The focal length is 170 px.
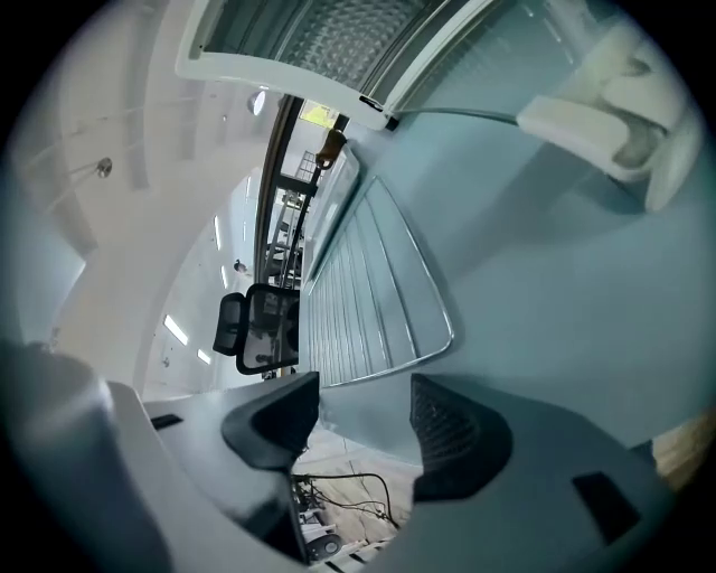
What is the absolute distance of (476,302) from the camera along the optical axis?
7.7 cm

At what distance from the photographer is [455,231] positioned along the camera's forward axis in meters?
0.092

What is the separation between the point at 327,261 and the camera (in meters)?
0.323

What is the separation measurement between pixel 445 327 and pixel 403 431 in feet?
0.305

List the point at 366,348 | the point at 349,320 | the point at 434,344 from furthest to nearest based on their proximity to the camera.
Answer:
the point at 349,320 → the point at 366,348 → the point at 434,344

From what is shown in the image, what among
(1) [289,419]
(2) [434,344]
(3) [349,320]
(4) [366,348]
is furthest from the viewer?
(3) [349,320]

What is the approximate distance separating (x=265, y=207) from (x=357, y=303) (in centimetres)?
86.7

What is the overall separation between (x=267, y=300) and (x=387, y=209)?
0.957m

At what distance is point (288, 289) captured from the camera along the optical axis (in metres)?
0.976

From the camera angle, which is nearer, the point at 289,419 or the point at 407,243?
the point at 289,419

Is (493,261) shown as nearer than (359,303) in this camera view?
Yes

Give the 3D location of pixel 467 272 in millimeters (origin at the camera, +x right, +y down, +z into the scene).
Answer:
(57, -11, 83)

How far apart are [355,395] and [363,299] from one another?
4.20 inches

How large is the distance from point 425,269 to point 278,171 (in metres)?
0.852

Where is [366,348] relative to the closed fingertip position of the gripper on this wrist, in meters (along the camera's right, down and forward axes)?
(0.012, 0.003, 0.056)

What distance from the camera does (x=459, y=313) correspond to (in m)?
0.084

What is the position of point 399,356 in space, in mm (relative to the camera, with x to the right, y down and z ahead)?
(28, 48, 120)

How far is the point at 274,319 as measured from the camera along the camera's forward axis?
2.937 feet

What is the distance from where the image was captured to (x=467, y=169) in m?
0.085

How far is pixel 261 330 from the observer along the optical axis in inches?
33.22

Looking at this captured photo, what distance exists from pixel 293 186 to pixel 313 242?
47.4 centimetres

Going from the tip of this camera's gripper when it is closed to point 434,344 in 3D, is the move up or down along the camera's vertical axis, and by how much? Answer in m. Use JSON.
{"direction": "up", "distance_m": 0.022}

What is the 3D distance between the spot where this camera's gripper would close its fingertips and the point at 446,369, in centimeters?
6.0

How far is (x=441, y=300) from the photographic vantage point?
0.096 meters

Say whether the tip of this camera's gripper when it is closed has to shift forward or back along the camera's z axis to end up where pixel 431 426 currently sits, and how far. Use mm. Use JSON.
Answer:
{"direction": "back", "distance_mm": 42}

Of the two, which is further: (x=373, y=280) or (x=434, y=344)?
(x=373, y=280)

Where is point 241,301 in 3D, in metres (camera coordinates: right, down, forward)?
(-0.692, 0.056, 0.849)
